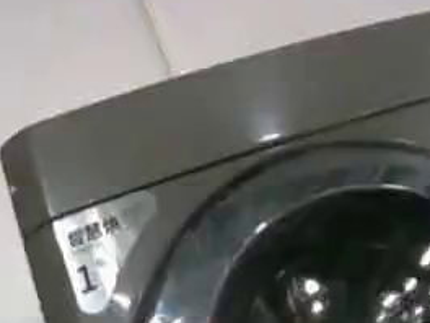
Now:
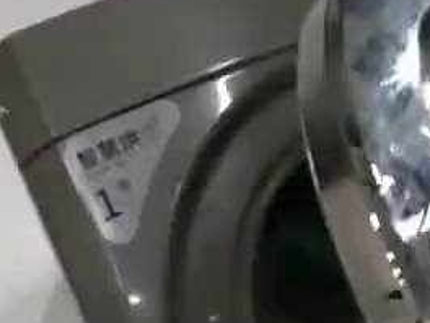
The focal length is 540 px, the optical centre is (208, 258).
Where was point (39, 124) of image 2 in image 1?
[41, 204]
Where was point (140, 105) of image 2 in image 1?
[126, 194]
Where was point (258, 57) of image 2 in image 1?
[232, 157]
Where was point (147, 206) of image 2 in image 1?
[119, 283]
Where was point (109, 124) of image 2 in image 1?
[98, 209]
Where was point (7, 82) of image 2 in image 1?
[19, 166]
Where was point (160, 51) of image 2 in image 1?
[149, 148]
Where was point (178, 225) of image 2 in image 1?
[144, 302]
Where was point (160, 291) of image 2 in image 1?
out of view
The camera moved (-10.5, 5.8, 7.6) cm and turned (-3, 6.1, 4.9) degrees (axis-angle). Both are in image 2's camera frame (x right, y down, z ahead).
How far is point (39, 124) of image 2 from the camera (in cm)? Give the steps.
Same point in image 1: (41, 204)
Lens distortion: small
Corrected for the turn = (41, 204) rotated by (3, -6.1, -4.9) degrees = (-31, 190)
Shift in x = -31 - 39 = -70 px
Pixels from centre = -31 - 208 = -239 px
Depth = (focal length * move right - pixels from centre * move ahead) / shift = (540 * (-10.5) - (-239) * 7.6) / (-70) = (-5670 - (-1816.4)) / (-70) = -3853.6 / (-70) = 55.1 cm
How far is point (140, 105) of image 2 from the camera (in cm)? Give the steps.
Same point in image 1: (126, 194)
Lens distortion: small
Corrected for the turn = (126, 194) rotated by (3, -6.1, -4.9) degrees = (59, 173)
Shift in x = 59 - 140 = -81 px
Pixels from centre = 59 - 208 = -149 px
Depth = (focal length * move right - pixels from centre * move ahead) / shift = (540 * (-10.5) - (-149) * 7.6) / (-81) = (-5670 - (-1132.4)) / (-81) = -4537.6 / (-81) = 56.0 cm
